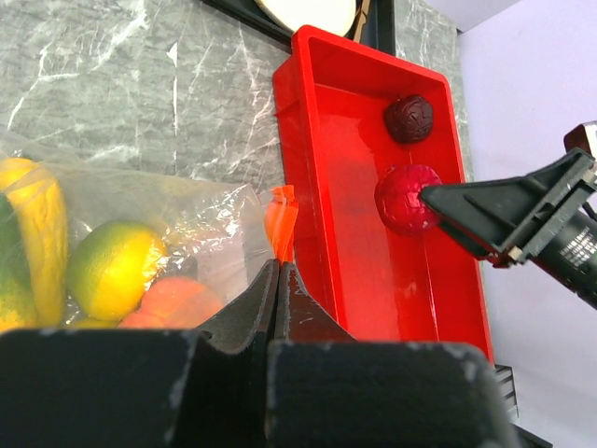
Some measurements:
Pixel <477, 308> or pixel <65, 284>: which one is farther away from the camera?
pixel <477, 308>
Relative to the camera, is pixel <482, 133> nearer than pixel <471, 343>?
no
how far away is pixel <482, 133> from pixel <65, 284>
Use cm.
77.9 cm
